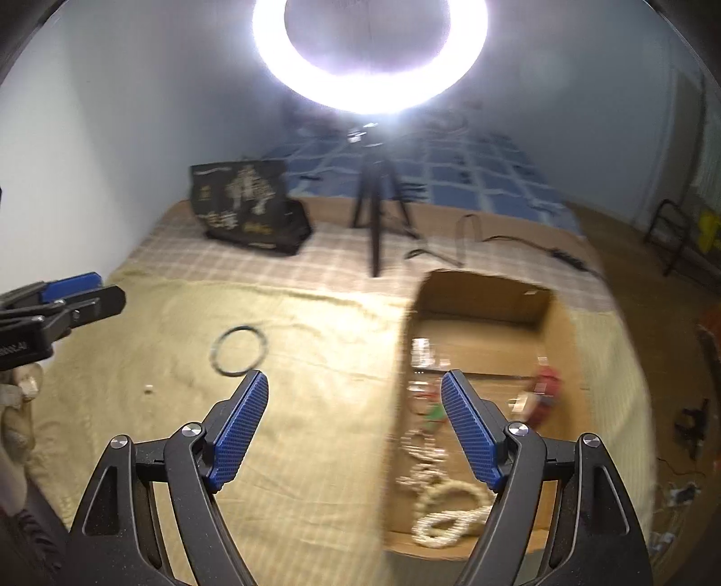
### Need depth of the open brown cardboard box located at (x=487, y=297) from the camera. (in millimetres)
288

### I want the depth gap: how far behind point (x=350, y=508) is point (x=466, y=372), in millimetres?
76

### How far away does point (x=183, y=284) sit from the point where this was shot, in millimetres?
384

### How far would I have to move to get from point (x=350, y=508) to the open brown cardboard box located at (x=487, y=297) in a straight line, in millimetres?
256

### Is point (x=403, y=420) nearer than 500 millimeters to the camera or not? Return a boolean.
True

### From where the camera is, is point (x=395, y=290) the more distant one compared to point (x=239, y=94)? Return a boolean.
False

### what depth is point (x=212, y=359) at
(in millimetres)
297

